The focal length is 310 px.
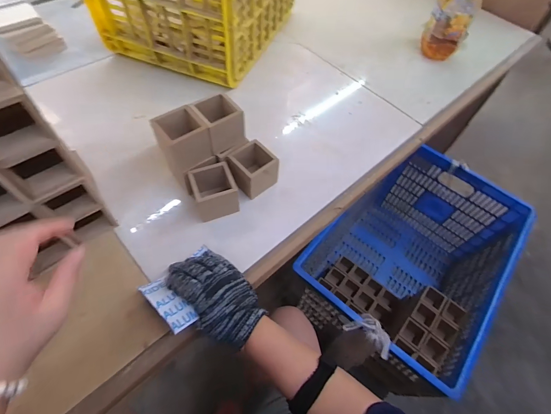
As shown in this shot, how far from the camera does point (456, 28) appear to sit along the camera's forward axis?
2.277ft

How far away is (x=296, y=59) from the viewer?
712 mm

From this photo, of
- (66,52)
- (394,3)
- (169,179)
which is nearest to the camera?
(169,179)

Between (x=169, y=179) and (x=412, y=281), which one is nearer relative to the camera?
(x=169, y=179)

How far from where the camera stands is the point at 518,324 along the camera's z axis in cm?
114.7

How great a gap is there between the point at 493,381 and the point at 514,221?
588 mm

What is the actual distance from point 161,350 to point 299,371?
0.604ft

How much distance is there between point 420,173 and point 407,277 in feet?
1.364

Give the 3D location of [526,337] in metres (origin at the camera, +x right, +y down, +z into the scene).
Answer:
(0.935, 0.488, 1.117)

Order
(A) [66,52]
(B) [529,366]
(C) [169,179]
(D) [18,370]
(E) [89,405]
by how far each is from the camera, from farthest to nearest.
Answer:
(B) [529,366], (A) [66,52], (C) [169,179], (E) [89,405], (D) [18,370]

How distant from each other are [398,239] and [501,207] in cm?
40.0

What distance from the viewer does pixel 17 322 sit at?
0.228m

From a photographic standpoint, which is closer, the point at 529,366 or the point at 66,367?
the point at 66,367

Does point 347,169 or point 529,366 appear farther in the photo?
point 529,366

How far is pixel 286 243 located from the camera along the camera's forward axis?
497 millimetres

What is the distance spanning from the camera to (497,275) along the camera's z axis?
0.837 m

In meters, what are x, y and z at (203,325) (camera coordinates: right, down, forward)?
(-0.092, 0.152, 0.392)

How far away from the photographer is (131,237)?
1.552ft

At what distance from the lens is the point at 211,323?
386 millimetres

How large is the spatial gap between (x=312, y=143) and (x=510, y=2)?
82.9cm

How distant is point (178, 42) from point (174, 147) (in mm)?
315

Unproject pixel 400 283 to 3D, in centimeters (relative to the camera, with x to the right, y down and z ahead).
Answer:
(48.8, 30.0, 118.4)

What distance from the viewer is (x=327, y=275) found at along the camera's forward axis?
3.520 feet
